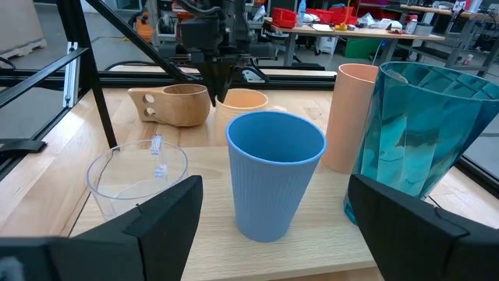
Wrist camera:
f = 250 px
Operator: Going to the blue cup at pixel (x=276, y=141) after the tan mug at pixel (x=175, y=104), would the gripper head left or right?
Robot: right
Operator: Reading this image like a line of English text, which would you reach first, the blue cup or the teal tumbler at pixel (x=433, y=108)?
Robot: the blue cup
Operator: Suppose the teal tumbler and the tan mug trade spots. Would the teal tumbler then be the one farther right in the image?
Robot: no
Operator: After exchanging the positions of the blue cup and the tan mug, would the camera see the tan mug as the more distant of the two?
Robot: no
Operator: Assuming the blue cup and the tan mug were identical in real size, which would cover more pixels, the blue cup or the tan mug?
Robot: the blue cup
